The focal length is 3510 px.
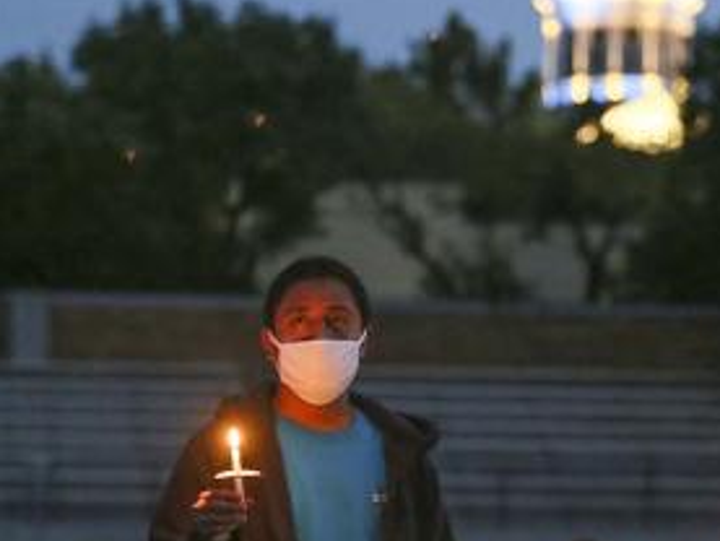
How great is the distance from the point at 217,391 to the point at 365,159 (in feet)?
93.7

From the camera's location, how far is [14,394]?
1978 inches

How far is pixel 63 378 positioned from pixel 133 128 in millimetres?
20046

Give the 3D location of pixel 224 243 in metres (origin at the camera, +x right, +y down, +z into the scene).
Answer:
(-2.79, -0.56, 72.78)

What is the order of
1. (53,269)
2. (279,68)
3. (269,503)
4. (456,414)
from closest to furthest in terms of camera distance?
(269,503)
(456,414)
(53,269)
(279,68)

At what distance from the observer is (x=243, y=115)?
7602 centimetres

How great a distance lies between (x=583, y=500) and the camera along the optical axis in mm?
47347

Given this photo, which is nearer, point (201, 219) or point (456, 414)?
point (456, 414)

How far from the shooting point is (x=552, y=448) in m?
49.2

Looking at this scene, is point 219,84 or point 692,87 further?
point 219,84

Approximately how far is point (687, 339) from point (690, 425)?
331 cm

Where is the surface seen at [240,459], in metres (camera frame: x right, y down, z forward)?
(-0.25, 0.39, 7.25)

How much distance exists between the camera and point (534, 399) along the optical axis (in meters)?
51.7

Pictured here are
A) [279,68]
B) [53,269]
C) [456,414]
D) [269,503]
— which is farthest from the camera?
[279,68]

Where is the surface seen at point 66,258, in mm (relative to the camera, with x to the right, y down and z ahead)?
(-5441, -213, 65521)

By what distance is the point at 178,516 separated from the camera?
7.32 m

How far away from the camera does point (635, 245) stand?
73706 mm

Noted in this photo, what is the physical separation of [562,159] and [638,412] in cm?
2745

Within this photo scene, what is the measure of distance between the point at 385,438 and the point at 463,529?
38.3 m

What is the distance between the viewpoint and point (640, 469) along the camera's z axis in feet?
159

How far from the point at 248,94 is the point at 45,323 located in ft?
84.2

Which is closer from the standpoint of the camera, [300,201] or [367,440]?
[367,440]

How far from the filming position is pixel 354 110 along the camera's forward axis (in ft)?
262
